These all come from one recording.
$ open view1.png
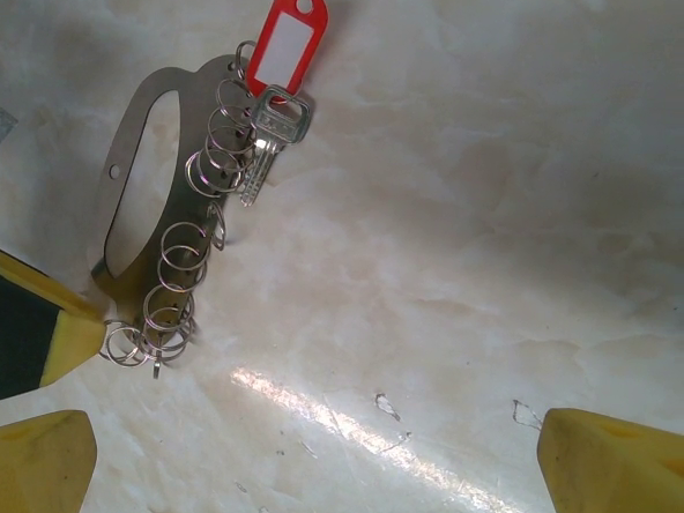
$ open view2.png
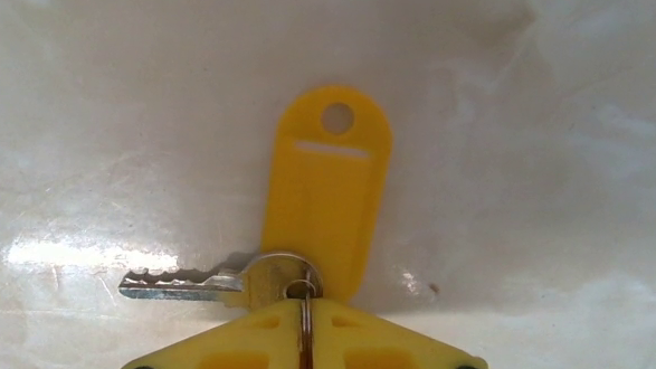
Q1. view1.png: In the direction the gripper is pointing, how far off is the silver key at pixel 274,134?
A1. Approx. 0.134 meters.

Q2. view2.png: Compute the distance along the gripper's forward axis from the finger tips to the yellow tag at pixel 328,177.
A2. Approx. 0.007 meters.

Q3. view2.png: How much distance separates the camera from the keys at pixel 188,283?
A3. Approx. 0.094 meters.

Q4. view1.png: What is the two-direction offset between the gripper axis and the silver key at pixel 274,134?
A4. Left by 0.018 meters, then up by 0.035 meters.

